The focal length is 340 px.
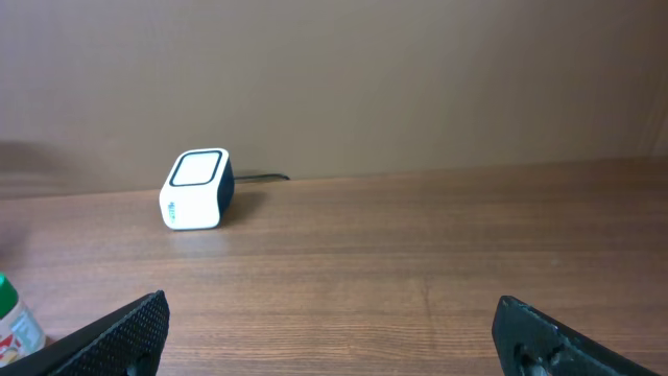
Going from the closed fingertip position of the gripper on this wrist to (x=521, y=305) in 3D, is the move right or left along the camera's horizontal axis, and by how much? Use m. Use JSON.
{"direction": "right", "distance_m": 0.047}

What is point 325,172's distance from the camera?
0.636 meters

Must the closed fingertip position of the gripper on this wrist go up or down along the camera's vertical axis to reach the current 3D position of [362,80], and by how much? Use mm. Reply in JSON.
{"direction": "up", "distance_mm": 208}

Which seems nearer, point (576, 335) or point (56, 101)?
point (576, 335)

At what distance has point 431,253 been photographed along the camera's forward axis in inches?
16.10

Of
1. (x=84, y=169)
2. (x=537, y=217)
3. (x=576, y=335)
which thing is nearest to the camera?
(x=576, y=335)

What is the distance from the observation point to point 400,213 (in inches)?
19.54

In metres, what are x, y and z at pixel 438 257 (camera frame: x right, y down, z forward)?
(0.128, 0.084, 0.400)

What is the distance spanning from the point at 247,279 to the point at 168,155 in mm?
362

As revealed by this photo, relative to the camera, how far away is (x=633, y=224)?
422mm

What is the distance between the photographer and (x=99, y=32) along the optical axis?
1.786ft

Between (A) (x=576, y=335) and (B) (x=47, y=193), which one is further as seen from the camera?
(B) (x=47, y=193)

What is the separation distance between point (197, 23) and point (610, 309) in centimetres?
63.5

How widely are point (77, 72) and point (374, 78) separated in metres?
0.507

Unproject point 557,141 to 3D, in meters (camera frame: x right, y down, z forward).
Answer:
(0.392, -0.078, 0.581)

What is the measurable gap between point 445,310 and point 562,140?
432 mm

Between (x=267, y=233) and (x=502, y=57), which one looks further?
(x=502, y=57)

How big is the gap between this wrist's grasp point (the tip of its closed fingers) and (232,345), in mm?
262

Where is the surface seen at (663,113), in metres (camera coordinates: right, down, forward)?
(0.540, -0.119, 0.546)

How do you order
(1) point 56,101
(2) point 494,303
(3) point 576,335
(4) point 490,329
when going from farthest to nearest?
1. (1) point 56,101
2. (2) point 494,303
3. (4) point 490,329
4. (3) point 576,335

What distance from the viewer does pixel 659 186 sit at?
0.499 metres

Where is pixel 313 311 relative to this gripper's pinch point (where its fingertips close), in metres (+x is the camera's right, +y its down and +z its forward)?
(-0.017, 0.091, 0.246)

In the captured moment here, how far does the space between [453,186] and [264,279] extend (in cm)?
34.3

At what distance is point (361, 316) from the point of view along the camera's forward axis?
1.082ft

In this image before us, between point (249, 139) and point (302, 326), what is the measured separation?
1.252 feet

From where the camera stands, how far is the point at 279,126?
60.0 centimetres

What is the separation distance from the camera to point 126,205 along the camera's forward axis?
614 millimetres
